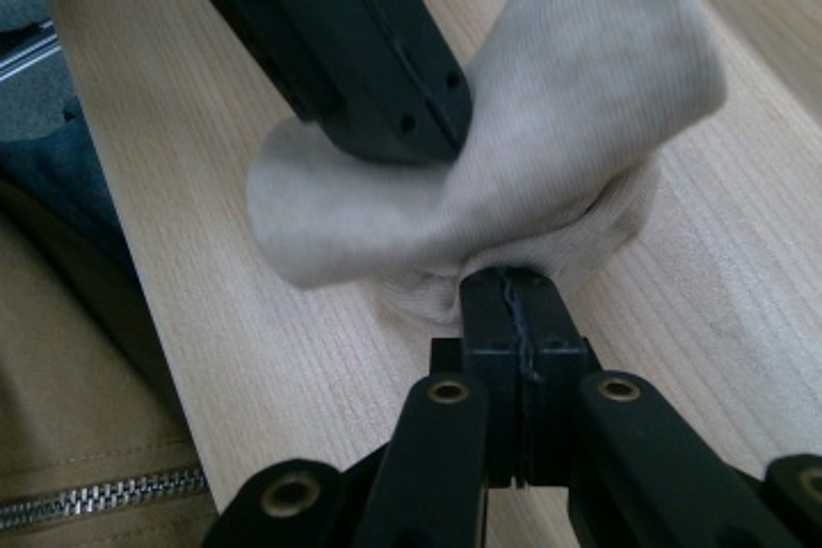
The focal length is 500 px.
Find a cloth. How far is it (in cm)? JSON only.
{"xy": [597, 74], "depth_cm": 7.1}
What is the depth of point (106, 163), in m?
0.145
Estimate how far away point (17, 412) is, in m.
0.142
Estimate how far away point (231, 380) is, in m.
0.122
